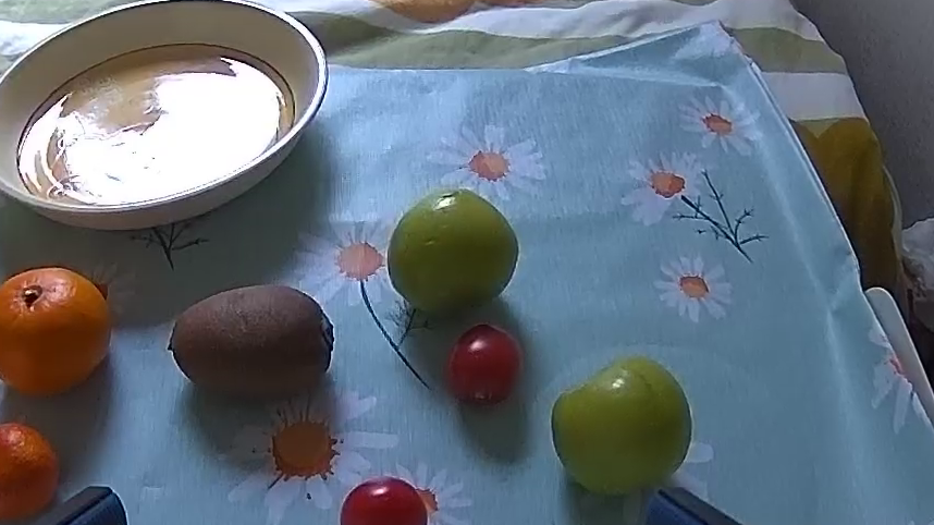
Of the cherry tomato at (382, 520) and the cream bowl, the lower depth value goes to the cherry tomato.
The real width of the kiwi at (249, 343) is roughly 5 centimeters.
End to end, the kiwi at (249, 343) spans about 7 centimeters.
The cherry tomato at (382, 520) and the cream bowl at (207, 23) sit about 34 centimeters from each other.
